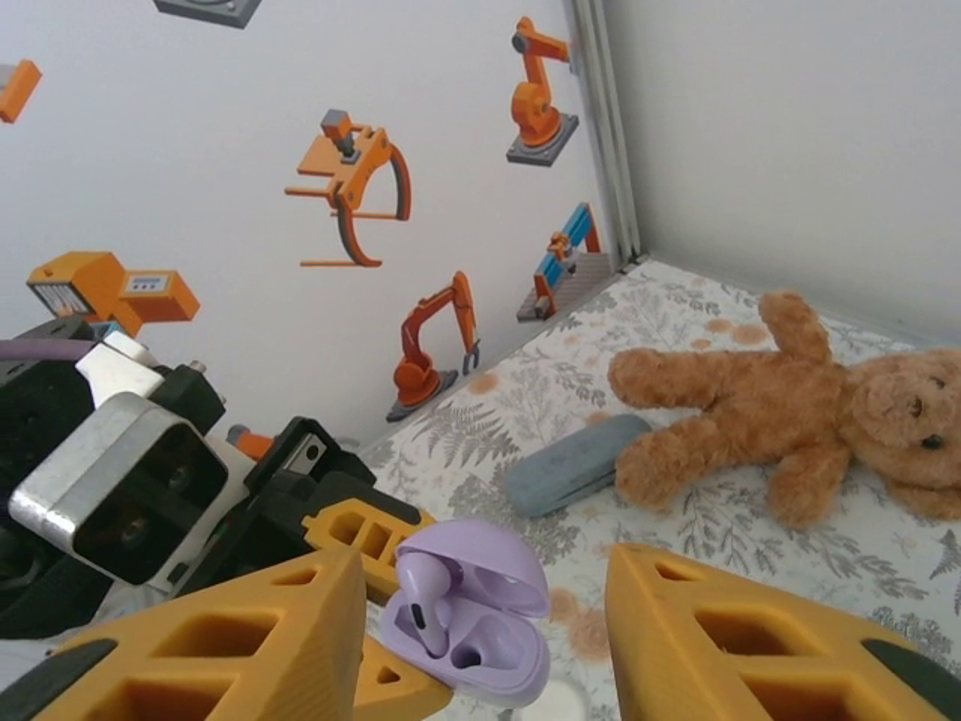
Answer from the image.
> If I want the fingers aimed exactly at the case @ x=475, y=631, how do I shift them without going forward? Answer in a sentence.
I'd say 0.002 m to the left and 0.067 m down.
